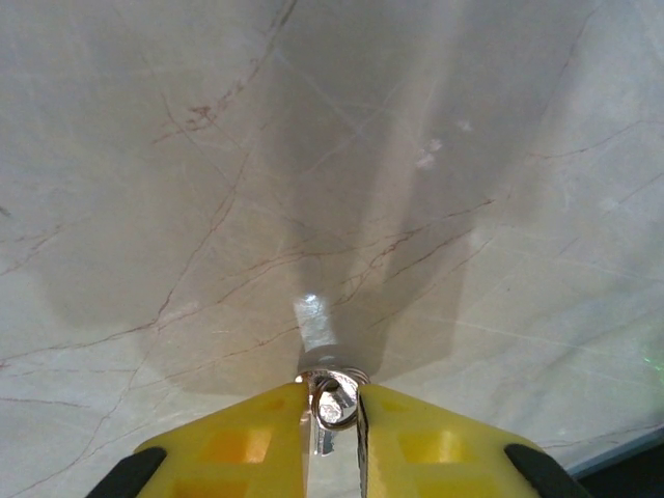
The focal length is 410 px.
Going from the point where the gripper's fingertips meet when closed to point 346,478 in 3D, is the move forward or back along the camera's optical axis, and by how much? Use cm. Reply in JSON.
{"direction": "forward", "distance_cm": 2.3}

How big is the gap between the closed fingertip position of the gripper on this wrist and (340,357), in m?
0.011

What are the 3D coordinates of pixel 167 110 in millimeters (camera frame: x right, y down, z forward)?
(-25, -22, 64)

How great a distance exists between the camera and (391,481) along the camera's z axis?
0.056m

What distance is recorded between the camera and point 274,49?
0.062 meters

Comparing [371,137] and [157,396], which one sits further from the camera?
[157,396]

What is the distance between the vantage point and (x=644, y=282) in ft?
0.300

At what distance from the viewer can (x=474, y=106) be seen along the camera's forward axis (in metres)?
0.069

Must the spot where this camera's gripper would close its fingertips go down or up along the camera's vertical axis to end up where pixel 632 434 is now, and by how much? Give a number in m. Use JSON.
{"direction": "down", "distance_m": 0.019}

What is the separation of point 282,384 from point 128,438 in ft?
0.136

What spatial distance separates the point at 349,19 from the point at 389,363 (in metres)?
0.071

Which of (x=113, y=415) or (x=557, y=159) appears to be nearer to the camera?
(x=557, y=159)

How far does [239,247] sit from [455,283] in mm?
46

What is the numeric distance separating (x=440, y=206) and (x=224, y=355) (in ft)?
0.182

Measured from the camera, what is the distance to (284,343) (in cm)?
9.0

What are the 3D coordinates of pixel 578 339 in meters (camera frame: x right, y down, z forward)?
(0.061, 0.022, 0.098)

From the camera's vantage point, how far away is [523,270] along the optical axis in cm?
8.6

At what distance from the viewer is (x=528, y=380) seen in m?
0.103

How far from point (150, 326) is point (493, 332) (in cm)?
7.6

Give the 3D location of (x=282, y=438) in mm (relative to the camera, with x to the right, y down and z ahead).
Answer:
(-7, 31, 67)

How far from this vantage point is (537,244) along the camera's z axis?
3.29 inches

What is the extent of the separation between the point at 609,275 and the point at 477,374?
0.037 meters

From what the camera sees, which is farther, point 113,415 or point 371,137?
point 113,415

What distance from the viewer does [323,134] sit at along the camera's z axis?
0.225ft

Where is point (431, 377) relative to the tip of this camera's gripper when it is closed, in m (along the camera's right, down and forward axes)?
(0.024, -0.004, 0.006)
